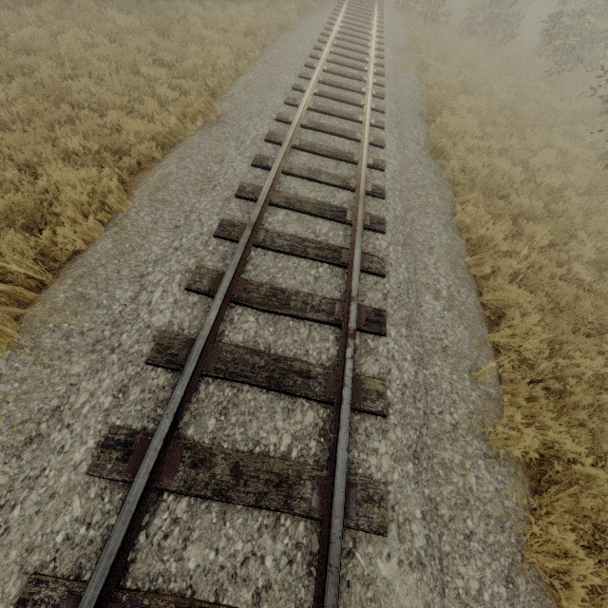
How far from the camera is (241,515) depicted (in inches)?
97.0

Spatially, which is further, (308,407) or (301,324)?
(301,324)

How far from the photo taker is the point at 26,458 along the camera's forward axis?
2.57m

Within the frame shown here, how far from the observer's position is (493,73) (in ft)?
42.3

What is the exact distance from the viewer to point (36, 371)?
118 inches

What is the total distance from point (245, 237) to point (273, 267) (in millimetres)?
529

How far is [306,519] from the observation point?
8.29ft

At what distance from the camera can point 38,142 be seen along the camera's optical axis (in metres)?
5.21

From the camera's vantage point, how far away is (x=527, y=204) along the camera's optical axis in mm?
6543

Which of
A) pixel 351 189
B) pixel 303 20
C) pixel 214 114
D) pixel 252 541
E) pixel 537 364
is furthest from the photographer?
pixel 303 20

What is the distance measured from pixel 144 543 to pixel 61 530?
611mm

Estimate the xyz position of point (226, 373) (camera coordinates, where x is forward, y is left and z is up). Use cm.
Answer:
(308, 79, -71)

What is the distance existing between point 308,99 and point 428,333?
6621mm

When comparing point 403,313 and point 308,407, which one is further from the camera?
point 403,313

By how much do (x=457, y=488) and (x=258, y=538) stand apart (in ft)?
6.45

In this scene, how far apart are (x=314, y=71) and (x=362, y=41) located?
5852mm

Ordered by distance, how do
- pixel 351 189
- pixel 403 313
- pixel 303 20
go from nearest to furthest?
pixel 403 313
pixel 351 189
pixel 303 20

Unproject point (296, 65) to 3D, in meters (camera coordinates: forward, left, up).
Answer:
(9.12, 0.21, 7.17)

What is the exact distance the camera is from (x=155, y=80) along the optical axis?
26.0 feet

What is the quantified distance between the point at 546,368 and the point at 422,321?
202 cm

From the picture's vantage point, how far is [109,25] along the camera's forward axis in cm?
915

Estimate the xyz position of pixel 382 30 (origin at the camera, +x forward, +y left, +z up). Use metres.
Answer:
(13.46, -3.47, 12.09)

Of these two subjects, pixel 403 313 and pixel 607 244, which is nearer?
pixel 403 313
